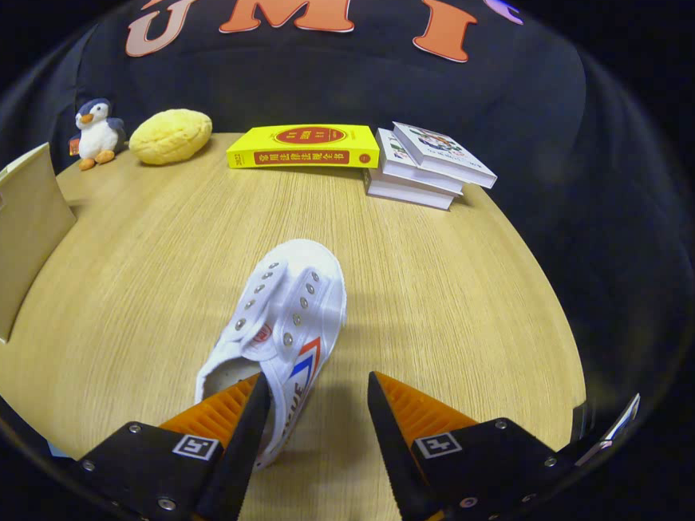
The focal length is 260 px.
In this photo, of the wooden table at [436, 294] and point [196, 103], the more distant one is point [196, 103].
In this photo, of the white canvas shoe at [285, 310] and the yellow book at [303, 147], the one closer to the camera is the white canvas shoe.
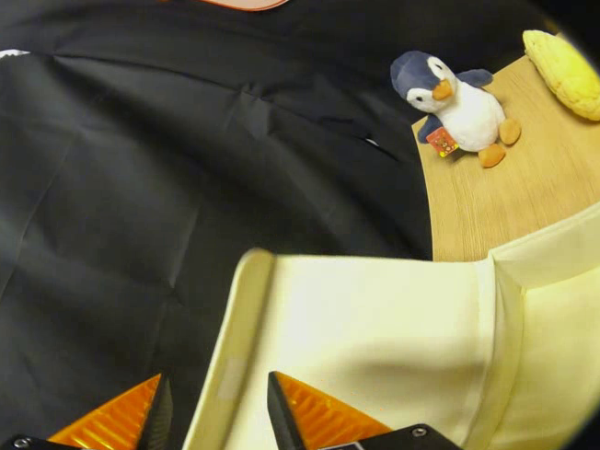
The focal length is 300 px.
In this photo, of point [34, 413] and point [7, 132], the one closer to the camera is point [34, 413].
